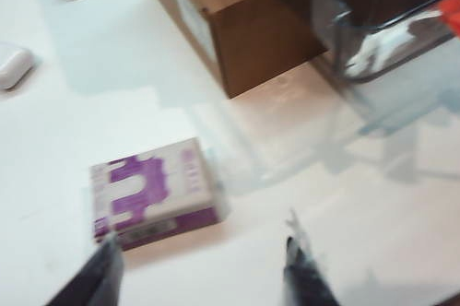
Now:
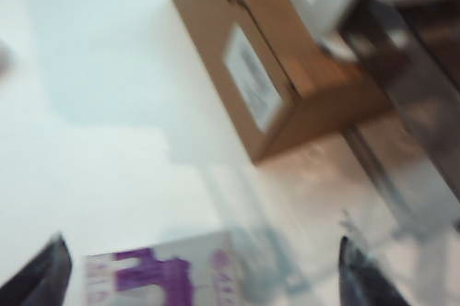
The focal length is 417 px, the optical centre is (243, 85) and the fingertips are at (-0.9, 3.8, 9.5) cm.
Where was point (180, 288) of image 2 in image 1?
[156, 176]
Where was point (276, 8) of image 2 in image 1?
out of view
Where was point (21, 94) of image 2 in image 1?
[47, 82]
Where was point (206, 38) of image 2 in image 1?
[173, 9]
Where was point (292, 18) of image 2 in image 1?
out of view
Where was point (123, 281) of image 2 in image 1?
[115, 176]
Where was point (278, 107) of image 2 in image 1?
[211, 33]
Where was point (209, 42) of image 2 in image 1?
[175, 12]
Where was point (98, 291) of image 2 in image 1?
[98, 185]
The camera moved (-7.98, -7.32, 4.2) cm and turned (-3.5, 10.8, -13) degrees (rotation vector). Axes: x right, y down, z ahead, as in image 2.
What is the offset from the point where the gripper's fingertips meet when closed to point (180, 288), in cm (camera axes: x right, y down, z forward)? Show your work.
Same point in image 1: (156, 176)
Lens distortion: small
With the camera's turn undone = (156, 176) rotated by (3.5, -10.8, 13) degrees = (55, 123)
Parallax in y = 123 − 288 = -165 px
Pixels from centre = 123 − 85 = 38 px
Depth = (focal length × move down − pixels from centre × move ahead) / parallax = (417 × (-7.32) − 38 × 4.2) / (-165) = (-3052.44 − 159.6) / (-165) = -3212.04 / (-165) = 19.5 cm
Right of the camera = (x − centre x) × depth / focal length = (180 − 243) × 19.5 / 417 = -2.9 cm
Down from the camera = (y − centre y) × depth / focal length = (288 − 85) × 19.5 / 417 = 9.5 cm
Offset = (right, down, depth) − fingertips = (-2.9, 9.5, 19.5) − (-0.9, 3.8, 9.5) = (-2.0, 5.7, 10.0) cm
Between the fingers? no
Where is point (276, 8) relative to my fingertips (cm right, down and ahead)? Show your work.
Same point in image 1: out of view, so can't triangulate
Estimated depth ≈ 24.8 cm
Right of the camera = (x − centre x) × depth / focal length = (276 − 243) × 24.8 / 417 = 2.0 cm
Down from the camera = (y − centre y) × depth / focal length = (8 − 85) × 24.8 / 417 = -4.6 cm
Offset = (right, down, depth) − fingertips = (2.0, -4.6, 24.8) − (-0.9, 3.8, 9.5) = (2.9, -8.4, 15.3) cm
Between the fingers? no
